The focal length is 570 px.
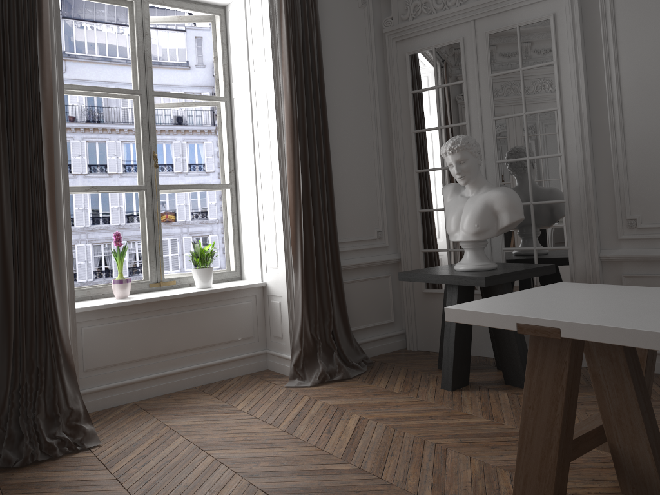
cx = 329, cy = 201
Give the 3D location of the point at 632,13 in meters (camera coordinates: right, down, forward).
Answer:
(2.03, -1.26, 3.83)

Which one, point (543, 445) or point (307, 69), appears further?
point (307, 69)

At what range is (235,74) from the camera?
4.76 metres

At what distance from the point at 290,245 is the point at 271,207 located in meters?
0.35

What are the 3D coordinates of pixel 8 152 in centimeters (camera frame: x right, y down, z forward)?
(-179, -27, 317)

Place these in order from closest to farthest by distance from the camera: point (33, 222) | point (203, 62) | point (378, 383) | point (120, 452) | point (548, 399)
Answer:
1. point (548, 399)
2. point (120, 452)
3. point (33, 222)
4. point (378, 383)
5. point (203, 62)

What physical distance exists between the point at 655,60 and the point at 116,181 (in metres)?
5.84

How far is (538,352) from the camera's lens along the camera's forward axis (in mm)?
2170

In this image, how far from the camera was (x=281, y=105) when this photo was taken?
4.31 m

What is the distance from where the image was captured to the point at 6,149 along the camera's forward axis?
3.16 metres

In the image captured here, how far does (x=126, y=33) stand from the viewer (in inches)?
284

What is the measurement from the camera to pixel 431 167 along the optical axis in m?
4.70

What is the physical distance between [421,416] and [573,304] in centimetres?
133

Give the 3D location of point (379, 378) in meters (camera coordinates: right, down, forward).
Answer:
(0.36, 1.26, 4.05)

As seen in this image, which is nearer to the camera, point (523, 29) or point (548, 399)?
point (548, 399)

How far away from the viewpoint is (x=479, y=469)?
254 centimetres

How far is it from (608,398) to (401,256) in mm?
2641

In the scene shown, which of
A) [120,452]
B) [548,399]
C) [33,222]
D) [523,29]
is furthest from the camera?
[523,29]

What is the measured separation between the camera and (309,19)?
174 inches

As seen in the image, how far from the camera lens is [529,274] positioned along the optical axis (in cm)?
369

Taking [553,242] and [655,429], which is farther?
[553,242]

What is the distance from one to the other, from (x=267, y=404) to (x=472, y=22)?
3193mm

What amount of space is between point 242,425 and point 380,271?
1936 mm
